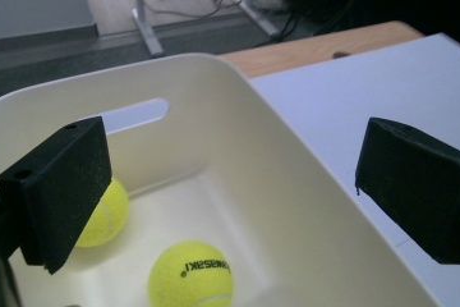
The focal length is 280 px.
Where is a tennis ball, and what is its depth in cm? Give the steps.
Location: (105, 223)
Opposite edges: (92, 246), (124, 190)
Size in pixels = √((124 − 92)² + (246 − 190)²) = 64 px
Real size ≈ 5.5 cm
Depth = focal length × real size / size in pixels = 280 × 5.5 / 64 = 24.1 cm
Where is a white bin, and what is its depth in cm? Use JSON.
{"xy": [230, 186], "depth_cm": 28.9}
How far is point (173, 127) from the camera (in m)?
0.270
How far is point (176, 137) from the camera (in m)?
0.281
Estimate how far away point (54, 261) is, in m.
0.067
